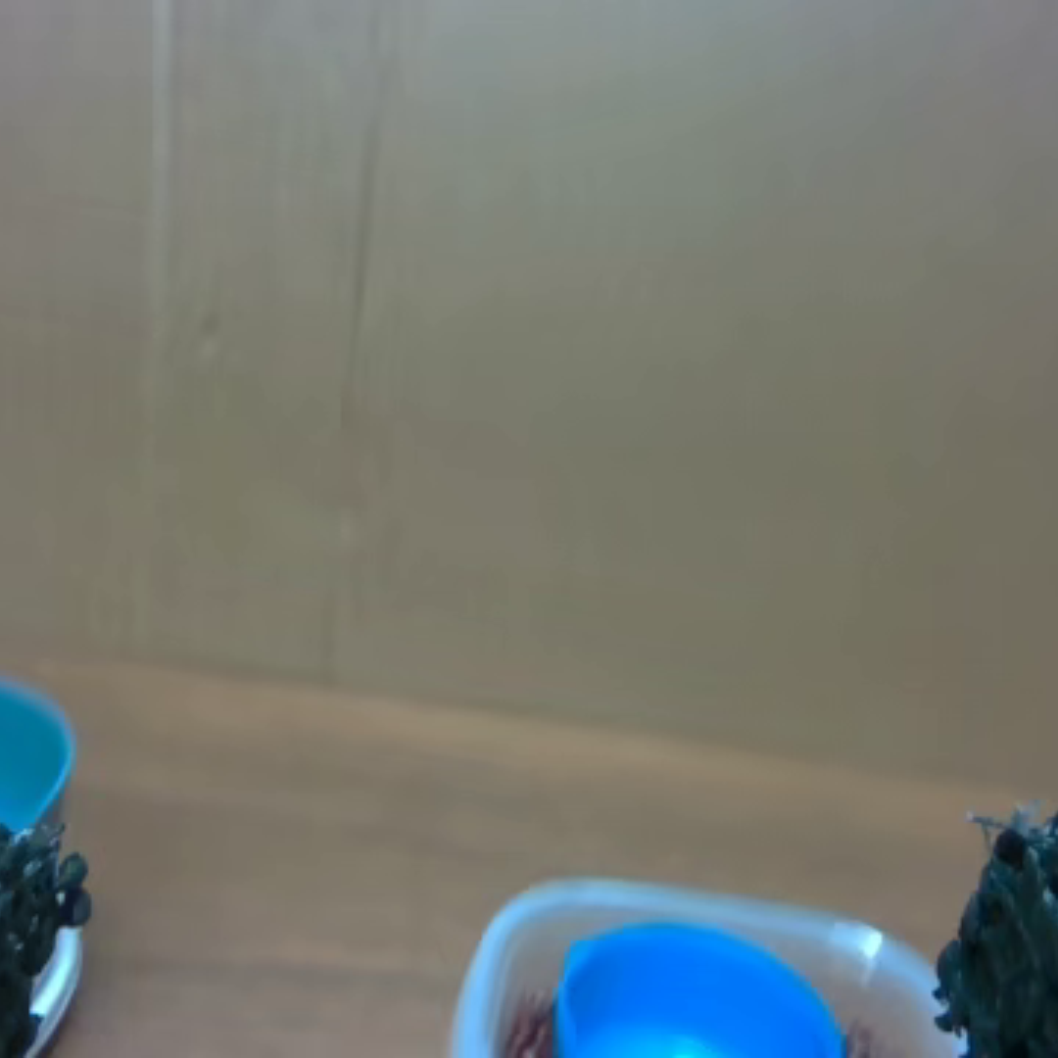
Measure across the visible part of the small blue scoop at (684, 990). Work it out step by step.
Real span ≈ 8.4 cm
Opposite edges: (559, 990), (812, 990)
Span in pixels = 812 - 559 = 253 px
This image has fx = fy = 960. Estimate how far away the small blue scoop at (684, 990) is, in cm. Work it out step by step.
Distance = focal length × real span / span in pixels = 960 × 8.4 / 253 = 31.9 cm
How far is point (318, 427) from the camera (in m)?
0.618
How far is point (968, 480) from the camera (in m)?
0.578
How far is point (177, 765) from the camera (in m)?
0.537
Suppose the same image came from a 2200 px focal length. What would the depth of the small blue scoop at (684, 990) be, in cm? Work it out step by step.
Distance = focal length × real span / span in pixels = 2200 × 8.4 / 253 = 73.0 cm
